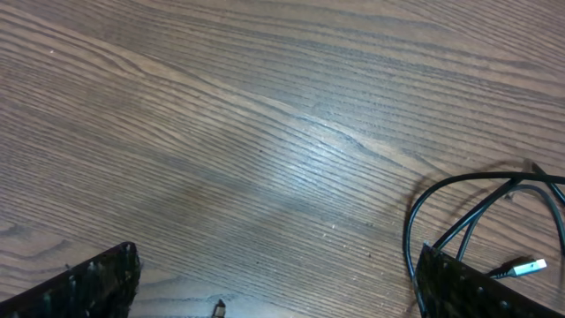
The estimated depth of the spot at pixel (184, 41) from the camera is 24.1 centimeters.
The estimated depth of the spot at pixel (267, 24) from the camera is 24.7 centimeters.
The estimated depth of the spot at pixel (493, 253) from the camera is 25.7 centimeters.
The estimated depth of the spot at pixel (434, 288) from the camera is 8.6 centimeters.
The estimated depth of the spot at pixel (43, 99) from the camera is 22.9 centimeters.
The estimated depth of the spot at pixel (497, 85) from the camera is 26.4 centimeters.
